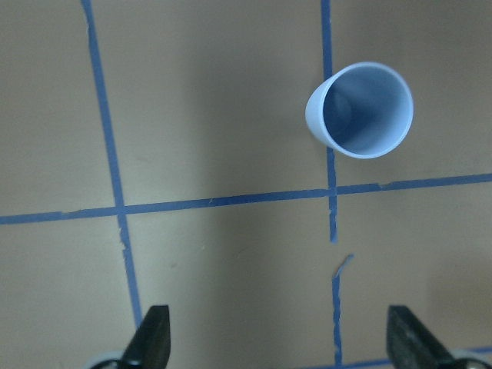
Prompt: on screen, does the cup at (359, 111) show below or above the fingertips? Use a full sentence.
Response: In the photo, the cup at (359, 111) is above the fingertips.

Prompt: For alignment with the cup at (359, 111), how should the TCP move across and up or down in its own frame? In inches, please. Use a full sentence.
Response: The sideways and vertical offset from the gripper's axis to the cup at (359, 111) is 4.1 in right and 4.4 in up.

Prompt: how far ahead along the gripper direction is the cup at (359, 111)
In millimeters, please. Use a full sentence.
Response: Moving straight along its axis, the tool tip reaches the level of the cup at (359, 111) after 235 mm.

